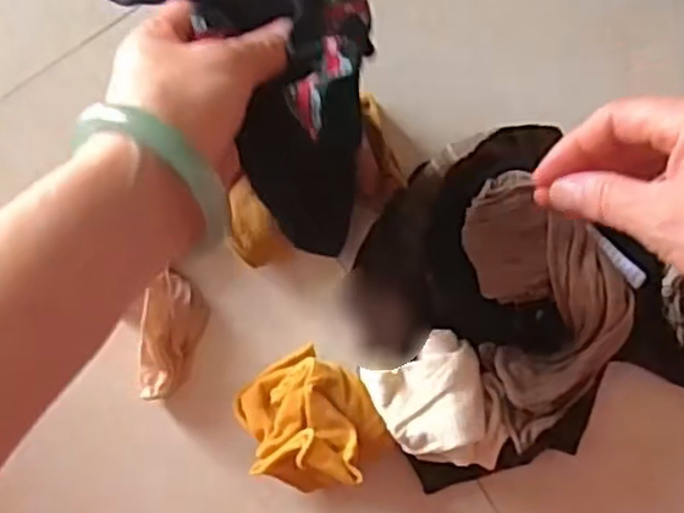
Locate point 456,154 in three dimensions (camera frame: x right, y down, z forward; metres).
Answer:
(0.062, -0.055, 0.445)

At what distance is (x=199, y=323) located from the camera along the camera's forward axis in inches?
18.32

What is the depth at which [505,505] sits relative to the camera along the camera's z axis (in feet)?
1.508

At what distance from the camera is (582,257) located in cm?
40.5

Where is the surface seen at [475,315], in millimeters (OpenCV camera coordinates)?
(73, 33, 437)

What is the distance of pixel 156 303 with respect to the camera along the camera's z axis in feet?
1.462

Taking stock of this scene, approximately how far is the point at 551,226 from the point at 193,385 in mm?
222

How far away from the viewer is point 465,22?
48.0 centimetres

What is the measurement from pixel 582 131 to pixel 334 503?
24.9cm

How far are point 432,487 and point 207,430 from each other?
13.7 centimetres

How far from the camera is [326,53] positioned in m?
0.348

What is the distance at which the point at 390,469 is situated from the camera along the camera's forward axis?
461 millimetres

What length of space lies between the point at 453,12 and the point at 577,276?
179 millimetres

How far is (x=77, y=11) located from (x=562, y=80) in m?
0.285

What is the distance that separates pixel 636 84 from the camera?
480mm

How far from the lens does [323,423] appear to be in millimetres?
426

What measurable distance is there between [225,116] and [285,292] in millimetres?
180

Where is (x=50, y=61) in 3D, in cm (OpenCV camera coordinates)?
(-17.0, -11.3, 48.0)
